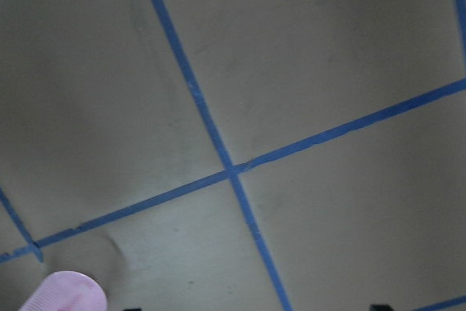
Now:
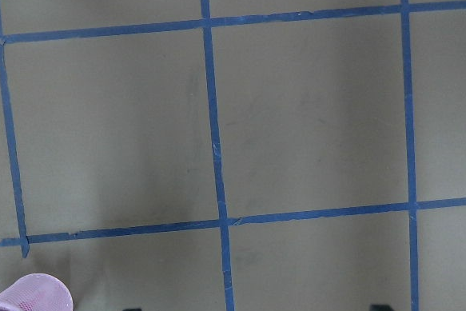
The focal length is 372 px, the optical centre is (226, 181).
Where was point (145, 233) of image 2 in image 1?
[149, 206]
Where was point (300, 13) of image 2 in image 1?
out of view
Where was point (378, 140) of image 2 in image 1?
[407, 4]
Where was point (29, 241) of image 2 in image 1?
[38, 246]
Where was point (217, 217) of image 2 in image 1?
[222, 168]
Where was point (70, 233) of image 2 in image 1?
[74, 228]
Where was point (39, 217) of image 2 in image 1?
[36, 220]
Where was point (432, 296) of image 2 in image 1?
out of view
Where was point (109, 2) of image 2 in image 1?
out of view
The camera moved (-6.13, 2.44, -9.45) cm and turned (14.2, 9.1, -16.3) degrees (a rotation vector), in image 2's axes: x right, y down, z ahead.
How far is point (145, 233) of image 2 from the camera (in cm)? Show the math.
In image 1: (149, 206)
Lens distortion: small
Corrected for the turn = (149, 206) rotated by (-14.2, -9.1, 16.3) degrees = (62, 270)
Shift in x = 62 - 145 = -83 px
Pixels from centre = 62 - 226 = -164 px
Depth = (focal length * move right - pixels from centre * move ahead) / shift = (372 * (-6.13) - (-164) * (-9.45)) / (-83) = (-2280.36 - 1549.8) / (-83) = -3830.16 / (-83) = 46.1 cm
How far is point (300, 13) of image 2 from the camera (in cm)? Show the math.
In image 1: out of view, so can't triangulate
Depth ≈ 43.9 cm
